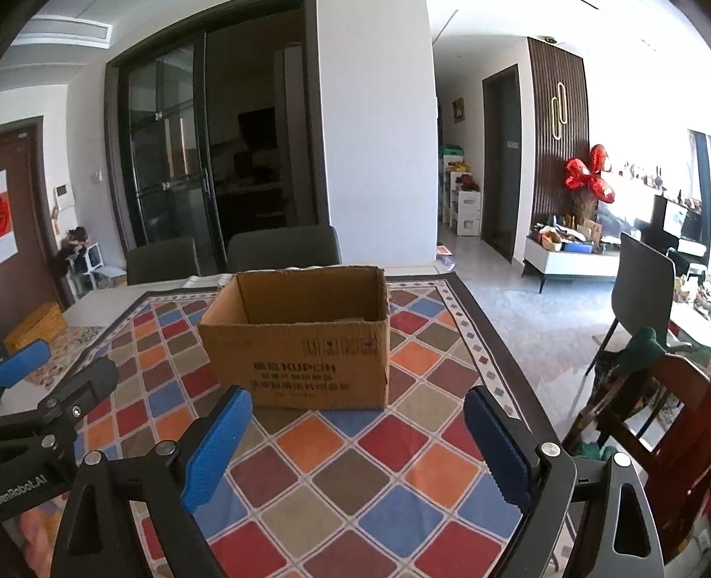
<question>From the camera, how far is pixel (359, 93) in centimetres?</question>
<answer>Somewhere near 123 centimetres.</answer>
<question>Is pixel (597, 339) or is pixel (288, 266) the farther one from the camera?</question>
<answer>Pixel (597, 339) is further.</answer>
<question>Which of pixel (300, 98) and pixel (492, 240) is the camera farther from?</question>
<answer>I think pixel (492, 240).</answer>
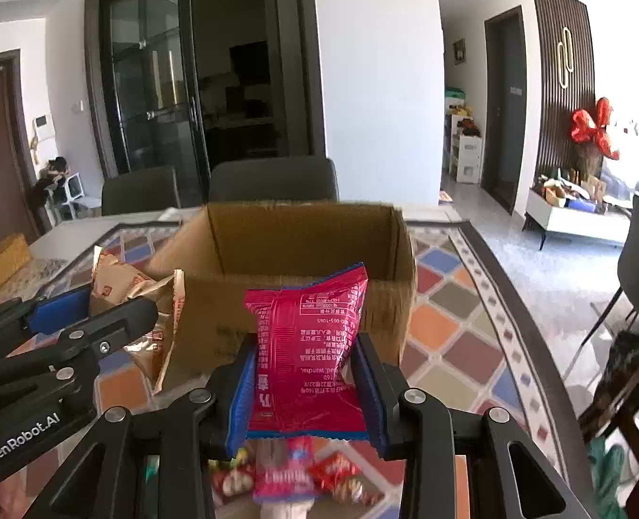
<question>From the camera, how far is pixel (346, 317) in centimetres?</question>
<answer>Somewhere near 11 centimetres.</answer>
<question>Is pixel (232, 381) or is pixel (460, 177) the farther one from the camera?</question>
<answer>Pixel (460, 177) is further.</answer>
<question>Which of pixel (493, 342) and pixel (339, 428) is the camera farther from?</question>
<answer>I think pixel (493, 342).</answer>
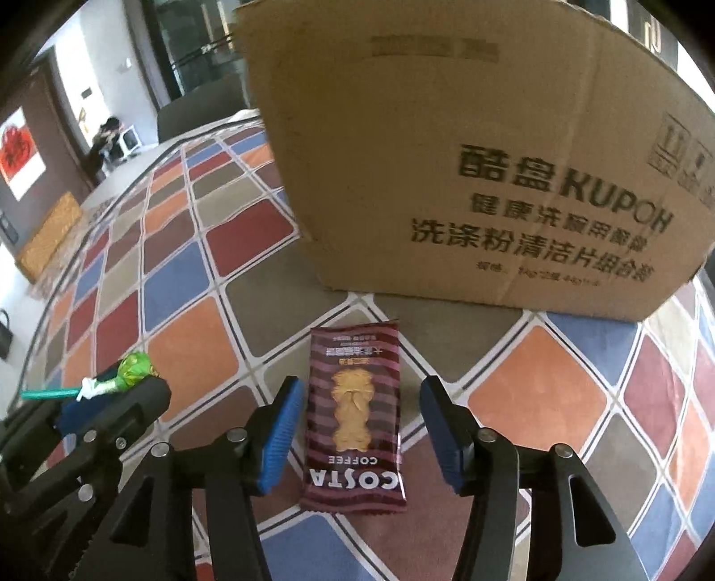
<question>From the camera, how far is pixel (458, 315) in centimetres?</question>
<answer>Somewhere near 14 centimetres.</answer>
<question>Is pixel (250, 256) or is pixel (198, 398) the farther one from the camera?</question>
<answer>Pixel (250, 256) is further.</answer>
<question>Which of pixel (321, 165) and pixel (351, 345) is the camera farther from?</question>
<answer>I think pixel (351, 345).</answer>
